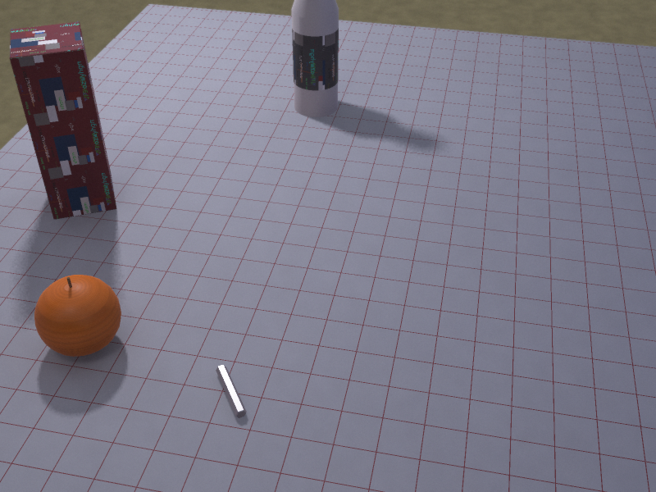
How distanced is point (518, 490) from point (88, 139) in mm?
547

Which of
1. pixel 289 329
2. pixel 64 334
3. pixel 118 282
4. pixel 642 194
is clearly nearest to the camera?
pixel 64 334

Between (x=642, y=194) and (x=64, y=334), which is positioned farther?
(x=642, y=194)

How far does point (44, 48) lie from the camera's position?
75.9 centimetres

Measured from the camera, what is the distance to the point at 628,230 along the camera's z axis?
85.0cm

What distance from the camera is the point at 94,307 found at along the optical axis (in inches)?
26.32

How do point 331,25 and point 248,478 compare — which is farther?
point 331,25

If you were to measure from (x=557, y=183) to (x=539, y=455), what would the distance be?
401 millimetres

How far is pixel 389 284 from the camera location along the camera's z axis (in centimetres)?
78.1

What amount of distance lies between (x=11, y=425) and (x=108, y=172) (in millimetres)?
309

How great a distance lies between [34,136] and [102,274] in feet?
0.52

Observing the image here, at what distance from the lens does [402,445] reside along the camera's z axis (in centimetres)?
62.7

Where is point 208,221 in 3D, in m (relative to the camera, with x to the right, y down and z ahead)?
(-0.133, -0.027, 0.862)

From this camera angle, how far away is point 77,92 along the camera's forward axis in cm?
78.3

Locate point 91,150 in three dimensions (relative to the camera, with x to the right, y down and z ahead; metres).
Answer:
(-0.252, -0.102, 0.826)

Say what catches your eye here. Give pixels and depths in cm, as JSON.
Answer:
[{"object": "box", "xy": [62, 117], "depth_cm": 79.5}]

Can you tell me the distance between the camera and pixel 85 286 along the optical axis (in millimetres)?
677

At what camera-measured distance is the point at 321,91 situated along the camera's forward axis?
102.2 centimetres
